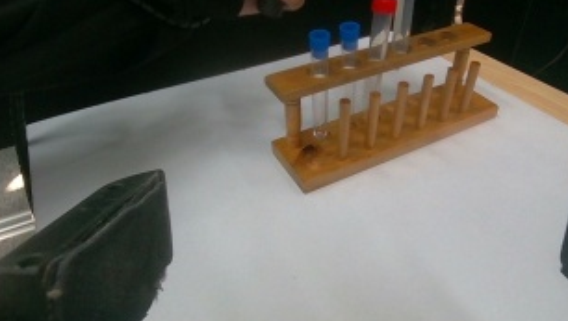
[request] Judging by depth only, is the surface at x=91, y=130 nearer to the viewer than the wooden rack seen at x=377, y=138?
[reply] No
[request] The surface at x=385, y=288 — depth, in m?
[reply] 0.274 m
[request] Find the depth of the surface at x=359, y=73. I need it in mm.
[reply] 345 mm
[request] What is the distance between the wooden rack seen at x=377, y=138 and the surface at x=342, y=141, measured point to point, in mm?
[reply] 49 mm
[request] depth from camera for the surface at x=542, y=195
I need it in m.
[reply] 0.328 m
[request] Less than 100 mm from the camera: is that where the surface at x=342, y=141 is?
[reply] No
